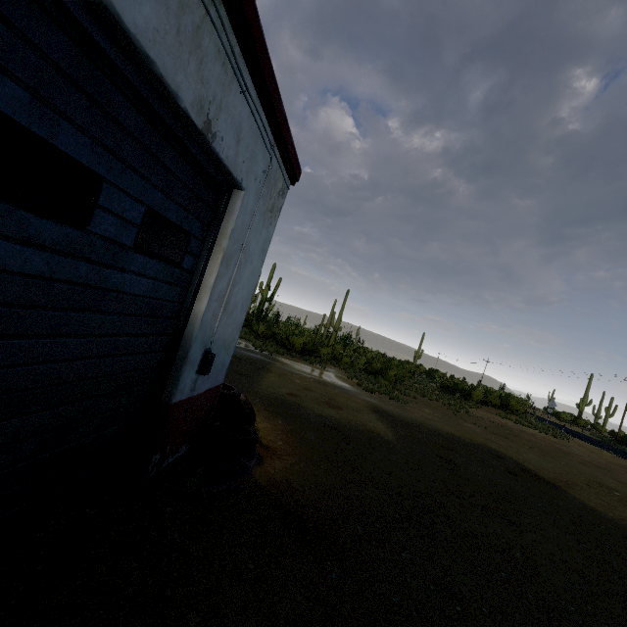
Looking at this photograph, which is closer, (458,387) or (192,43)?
(192,43)

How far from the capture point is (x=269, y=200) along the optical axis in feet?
13.6

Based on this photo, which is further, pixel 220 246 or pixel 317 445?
pixel 317 445

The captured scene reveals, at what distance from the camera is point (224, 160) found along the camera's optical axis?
2.80 meters

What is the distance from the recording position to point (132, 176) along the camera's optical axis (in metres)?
2.10

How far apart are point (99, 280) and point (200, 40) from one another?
5.65ft

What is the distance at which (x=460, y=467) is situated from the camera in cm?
831

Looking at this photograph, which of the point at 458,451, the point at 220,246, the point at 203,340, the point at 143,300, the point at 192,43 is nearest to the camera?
the point at 192,43

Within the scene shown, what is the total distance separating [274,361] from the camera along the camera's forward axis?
17531mm

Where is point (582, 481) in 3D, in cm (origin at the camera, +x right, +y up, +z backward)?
(991, -619, -1155)

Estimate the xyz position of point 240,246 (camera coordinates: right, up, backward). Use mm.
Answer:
(-864, 795, -3713)

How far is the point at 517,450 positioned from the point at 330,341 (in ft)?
117

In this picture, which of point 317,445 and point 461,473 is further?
point 461,473

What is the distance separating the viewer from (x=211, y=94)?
2.34 metres

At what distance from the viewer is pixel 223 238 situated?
10.9ft

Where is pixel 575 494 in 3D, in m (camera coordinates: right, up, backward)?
(7.86, -5.42, -9.41)

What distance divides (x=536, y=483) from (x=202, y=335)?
1090 centimetres

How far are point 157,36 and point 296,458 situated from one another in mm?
5367

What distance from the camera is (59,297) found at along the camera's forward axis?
186 centimetres

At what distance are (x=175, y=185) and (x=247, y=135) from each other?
3.22 ft

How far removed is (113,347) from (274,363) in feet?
45.9

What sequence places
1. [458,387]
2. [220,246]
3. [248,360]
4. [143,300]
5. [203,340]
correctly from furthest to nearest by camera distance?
[458,387] → [248,360] → [203,340] → [220,246] → [143,300]

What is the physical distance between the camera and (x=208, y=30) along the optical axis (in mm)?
2104
